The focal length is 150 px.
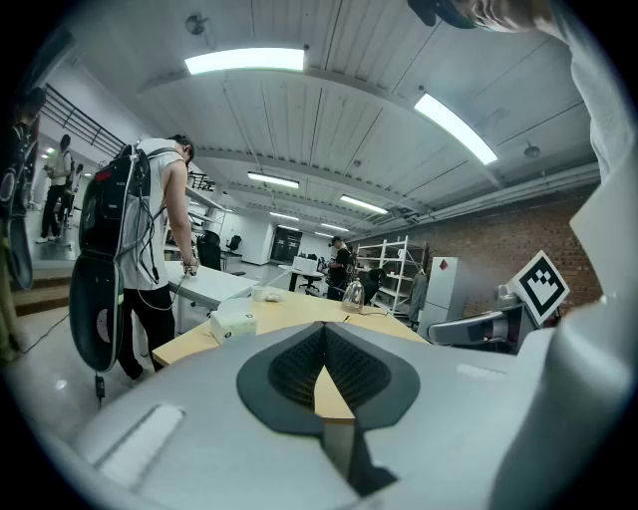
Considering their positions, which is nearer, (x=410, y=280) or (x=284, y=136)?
(x=284, y=136)

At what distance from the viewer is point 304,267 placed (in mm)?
2932

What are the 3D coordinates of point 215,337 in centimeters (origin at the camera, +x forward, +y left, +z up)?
(36.8, 32.2, -26.7)

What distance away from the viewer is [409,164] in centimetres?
209.3

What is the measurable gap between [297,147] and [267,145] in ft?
1.91

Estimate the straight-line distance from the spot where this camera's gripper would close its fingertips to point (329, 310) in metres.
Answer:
0.88

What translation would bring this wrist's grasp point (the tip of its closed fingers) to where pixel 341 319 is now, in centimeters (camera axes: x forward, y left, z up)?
(70.4, -10.9, -34.4)

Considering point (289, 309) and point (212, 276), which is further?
point (212, 276)

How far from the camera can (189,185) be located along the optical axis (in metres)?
2.30

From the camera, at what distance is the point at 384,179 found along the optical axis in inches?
107.61

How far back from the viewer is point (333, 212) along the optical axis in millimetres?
4770

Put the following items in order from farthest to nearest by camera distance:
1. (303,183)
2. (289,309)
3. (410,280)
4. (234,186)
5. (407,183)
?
(234,186)
(303,183)
(410,280)
(407,183)
(289,309)

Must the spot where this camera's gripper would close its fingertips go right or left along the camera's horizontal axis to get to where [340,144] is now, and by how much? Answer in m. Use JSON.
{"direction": "right", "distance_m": 0.299}

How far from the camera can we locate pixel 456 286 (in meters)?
1.90

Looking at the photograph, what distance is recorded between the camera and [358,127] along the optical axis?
165.4 centimetres

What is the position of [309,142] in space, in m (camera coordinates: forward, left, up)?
(2.161, 0.188, 1.766)

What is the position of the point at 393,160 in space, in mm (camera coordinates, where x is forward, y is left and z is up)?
(2123, -1188, 1474)

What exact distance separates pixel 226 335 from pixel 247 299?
0.475 feet

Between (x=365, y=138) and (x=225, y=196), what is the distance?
16.583ft

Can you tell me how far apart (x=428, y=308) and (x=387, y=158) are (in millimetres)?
2645

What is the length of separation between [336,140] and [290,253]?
4038mm

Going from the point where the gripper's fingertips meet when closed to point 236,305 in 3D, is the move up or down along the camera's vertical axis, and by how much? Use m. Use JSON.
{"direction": "down", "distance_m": 0.125}

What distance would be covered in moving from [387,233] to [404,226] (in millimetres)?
801

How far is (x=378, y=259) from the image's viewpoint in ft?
13.86

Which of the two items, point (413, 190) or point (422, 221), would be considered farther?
point (422, 221)

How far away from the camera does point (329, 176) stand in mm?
2872

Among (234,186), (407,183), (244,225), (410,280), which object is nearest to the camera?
(407,183)
